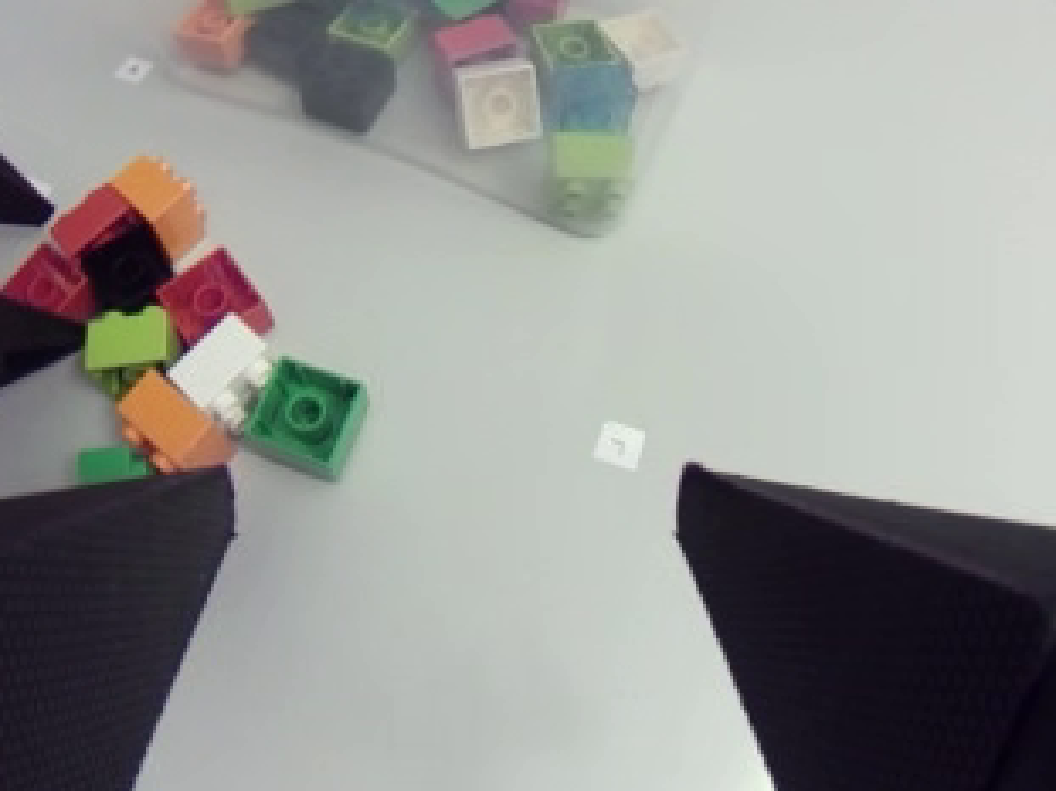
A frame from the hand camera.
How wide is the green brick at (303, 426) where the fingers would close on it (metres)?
approx. 0.035 m
